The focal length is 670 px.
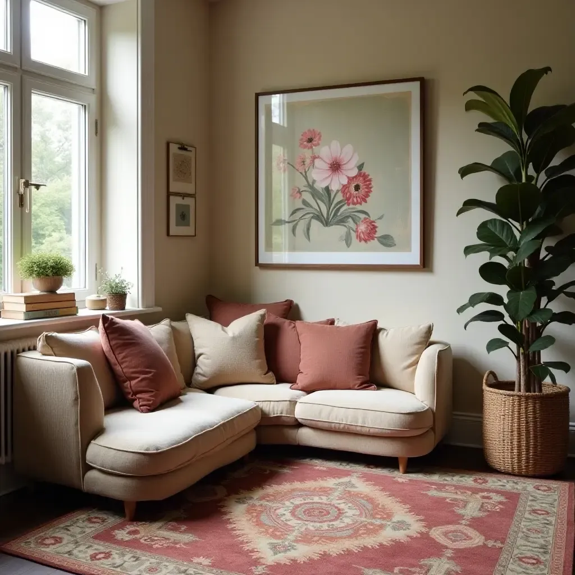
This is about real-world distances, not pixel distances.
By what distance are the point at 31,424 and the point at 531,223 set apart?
268 cm

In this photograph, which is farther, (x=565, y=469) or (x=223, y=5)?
(x=223, y=5)

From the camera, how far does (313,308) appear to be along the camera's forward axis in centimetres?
459

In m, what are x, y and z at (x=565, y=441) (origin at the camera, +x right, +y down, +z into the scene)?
(1.50, 0.83, 3.59)

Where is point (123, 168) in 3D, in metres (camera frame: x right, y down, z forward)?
(-1.03, -0.75, 4.19)

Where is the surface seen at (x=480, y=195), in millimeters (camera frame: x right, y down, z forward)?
(1193, -569, 4102)

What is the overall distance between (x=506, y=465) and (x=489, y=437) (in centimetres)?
17

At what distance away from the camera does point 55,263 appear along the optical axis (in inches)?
140

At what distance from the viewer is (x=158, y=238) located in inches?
171

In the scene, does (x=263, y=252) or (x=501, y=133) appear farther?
(x=263, y=252)

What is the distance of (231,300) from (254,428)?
4.29 ft

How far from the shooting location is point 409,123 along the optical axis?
4.24m

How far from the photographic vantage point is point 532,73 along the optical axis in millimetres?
3453

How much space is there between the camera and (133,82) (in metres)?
4.13

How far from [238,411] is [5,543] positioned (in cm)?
123

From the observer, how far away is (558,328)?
3928 mm

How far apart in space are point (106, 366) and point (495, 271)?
2140 mm

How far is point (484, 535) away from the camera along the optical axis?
2785mm

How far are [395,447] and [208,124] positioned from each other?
2704mm

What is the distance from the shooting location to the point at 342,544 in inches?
106
